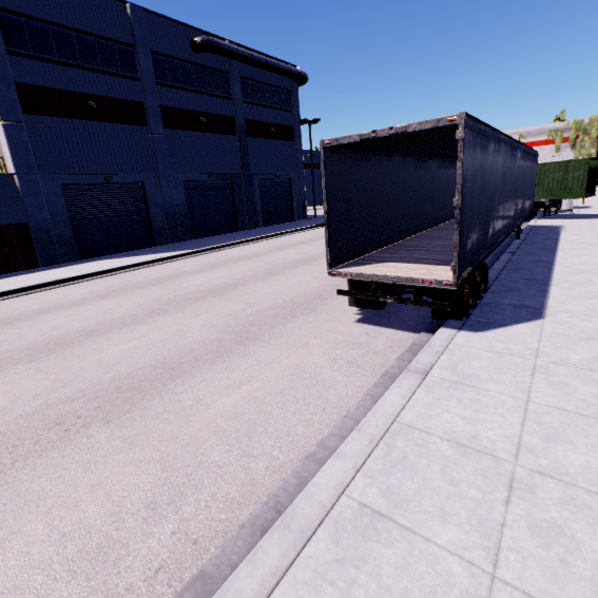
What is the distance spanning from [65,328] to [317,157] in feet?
222

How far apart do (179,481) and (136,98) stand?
24.7 meters

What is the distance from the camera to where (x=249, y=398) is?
539 cm

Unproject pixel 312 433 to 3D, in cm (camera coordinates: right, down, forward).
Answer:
(18, 176, 451)

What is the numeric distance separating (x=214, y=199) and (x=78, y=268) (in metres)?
13.1

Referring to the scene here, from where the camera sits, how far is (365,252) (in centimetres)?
893

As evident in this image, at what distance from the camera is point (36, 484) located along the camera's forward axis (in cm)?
402

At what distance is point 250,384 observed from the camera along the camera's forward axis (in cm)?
578

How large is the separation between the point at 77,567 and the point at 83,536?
319mm

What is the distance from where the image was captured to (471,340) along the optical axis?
6.15 meters

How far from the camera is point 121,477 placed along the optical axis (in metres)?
4.04

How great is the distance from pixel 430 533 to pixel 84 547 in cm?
315

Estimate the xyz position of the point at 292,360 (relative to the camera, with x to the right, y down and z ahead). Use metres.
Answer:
(-0.12, 1.15, 6.49)

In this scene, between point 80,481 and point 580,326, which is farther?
point 580,326

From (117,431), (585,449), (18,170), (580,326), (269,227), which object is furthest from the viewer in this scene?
(269,227)

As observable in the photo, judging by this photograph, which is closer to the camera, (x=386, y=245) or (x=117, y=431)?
(x=117, y=431)

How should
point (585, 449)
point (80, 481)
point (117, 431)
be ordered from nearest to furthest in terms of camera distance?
point (585, 449) < point (80, 481) < point (117, 431)

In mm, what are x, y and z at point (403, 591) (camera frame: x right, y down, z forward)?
(741, 2069, 2509)

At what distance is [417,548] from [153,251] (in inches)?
844

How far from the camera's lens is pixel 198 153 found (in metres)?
25.3

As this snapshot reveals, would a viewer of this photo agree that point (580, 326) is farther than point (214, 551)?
Yes

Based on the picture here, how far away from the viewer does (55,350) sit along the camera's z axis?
7780 millimetres

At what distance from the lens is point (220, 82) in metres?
26.1
